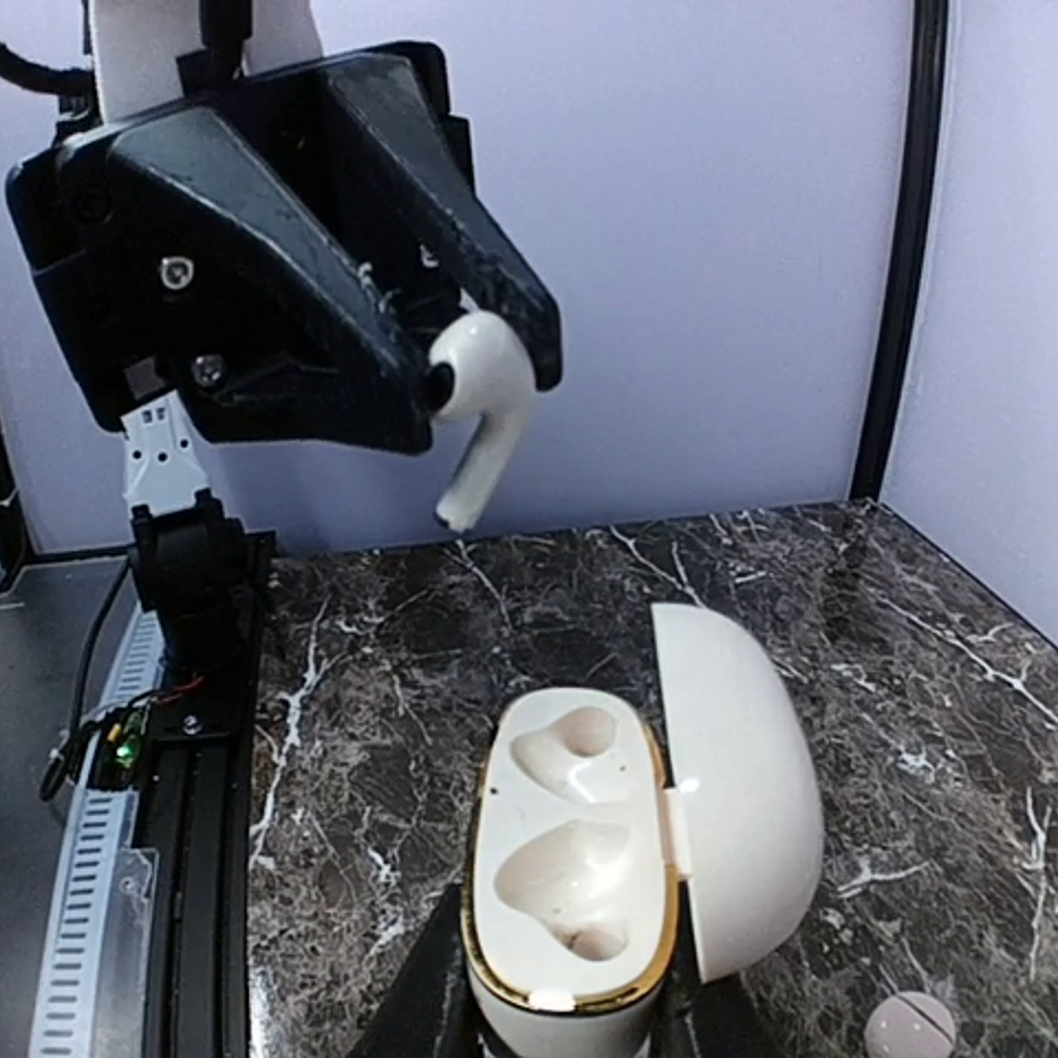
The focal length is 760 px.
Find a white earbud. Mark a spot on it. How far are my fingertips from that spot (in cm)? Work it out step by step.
Where the fingertips would meet: at (563, 913), depth ≈ 9.4 cm
White earbud: at (481, 362), depth ≈ 9.9 cm
Ahead = object depth - fingertip depth = 9.9 - 9.4 = 0.5 cm
Right of the fingertips ≈ -1.1 cm
Down from the fingertips ≈ -7.4 cm
Straight-line distance = √(ahead² + right² + down²) = √(0.5² + (-1.1)² + (-7.4)²) = 7.5 cm
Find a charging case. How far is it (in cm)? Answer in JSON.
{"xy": [589, 843], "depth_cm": 7.8}
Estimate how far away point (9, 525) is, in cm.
64.2
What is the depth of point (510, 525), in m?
0.832
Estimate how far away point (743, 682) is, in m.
0.088
